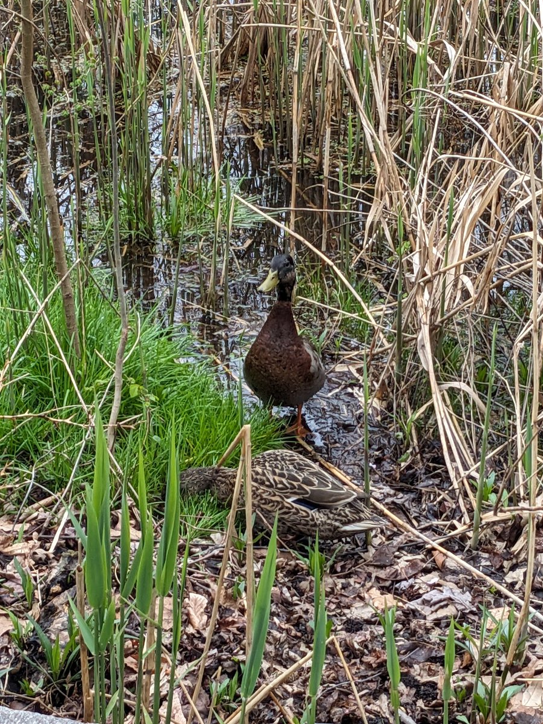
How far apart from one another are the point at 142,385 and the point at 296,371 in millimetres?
845

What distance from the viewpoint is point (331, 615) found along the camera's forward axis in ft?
9.87

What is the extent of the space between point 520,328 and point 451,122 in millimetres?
2382

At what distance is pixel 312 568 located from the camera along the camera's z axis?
121 inches

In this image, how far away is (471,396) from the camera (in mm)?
3664

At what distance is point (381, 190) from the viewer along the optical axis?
13.7ft

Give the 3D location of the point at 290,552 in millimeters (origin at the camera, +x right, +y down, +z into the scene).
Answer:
(75, 739, 3322)

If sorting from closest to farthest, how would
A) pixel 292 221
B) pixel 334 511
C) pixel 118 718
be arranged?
pixel 118 718 → pixel 334 511 → pixel 292 221

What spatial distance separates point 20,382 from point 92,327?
1.53 feet

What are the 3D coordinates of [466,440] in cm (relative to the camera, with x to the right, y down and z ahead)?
(89, 36, 392)

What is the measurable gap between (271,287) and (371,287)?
1.30 meters

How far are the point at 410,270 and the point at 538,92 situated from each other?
1.24m

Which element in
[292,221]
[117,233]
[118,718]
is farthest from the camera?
[292,221]

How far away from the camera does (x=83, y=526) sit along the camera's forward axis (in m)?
3.13

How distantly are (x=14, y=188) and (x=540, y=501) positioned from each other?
4230 mm

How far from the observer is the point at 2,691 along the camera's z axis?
93.1 inches

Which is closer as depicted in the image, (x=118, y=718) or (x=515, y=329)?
(x=118, y=718)

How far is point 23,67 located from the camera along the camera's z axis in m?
2.89

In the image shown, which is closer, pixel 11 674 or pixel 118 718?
pixel 118 718

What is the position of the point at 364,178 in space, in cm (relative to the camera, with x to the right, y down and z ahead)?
(70, -138, 646)

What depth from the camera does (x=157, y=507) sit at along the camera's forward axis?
332 centimetres

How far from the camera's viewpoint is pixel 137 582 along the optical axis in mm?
1604
